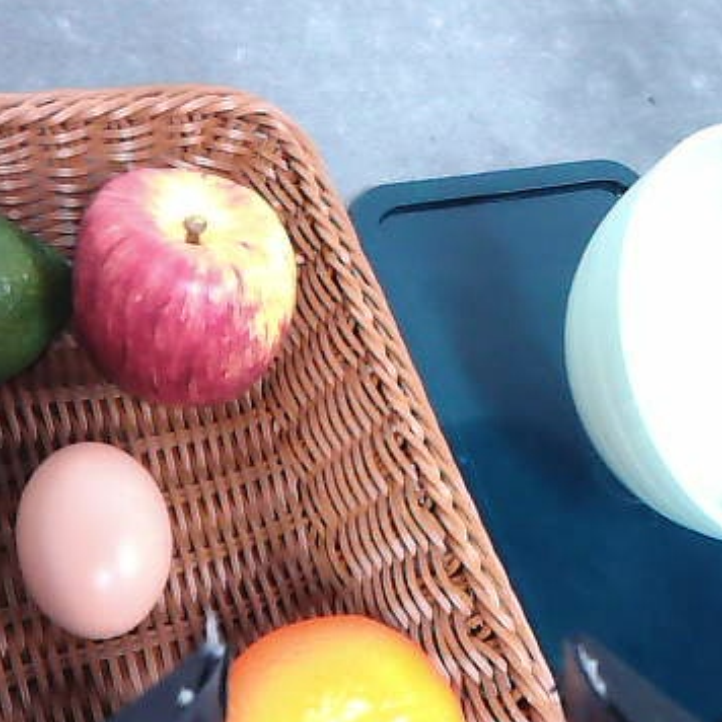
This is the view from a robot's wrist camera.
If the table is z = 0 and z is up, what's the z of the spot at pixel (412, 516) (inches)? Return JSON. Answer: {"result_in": 1.9}
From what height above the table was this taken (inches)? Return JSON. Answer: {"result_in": 12.4}
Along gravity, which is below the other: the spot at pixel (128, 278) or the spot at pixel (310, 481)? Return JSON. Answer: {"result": "spot at pixel (310, 481)"}
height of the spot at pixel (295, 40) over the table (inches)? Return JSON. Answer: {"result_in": 0.0}
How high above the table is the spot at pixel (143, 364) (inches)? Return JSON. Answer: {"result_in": 2.0}
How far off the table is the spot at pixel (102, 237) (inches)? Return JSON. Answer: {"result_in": 2.9}
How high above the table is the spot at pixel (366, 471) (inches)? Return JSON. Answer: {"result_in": 1.5}
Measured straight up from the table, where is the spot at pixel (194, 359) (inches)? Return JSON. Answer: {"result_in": 2.3}
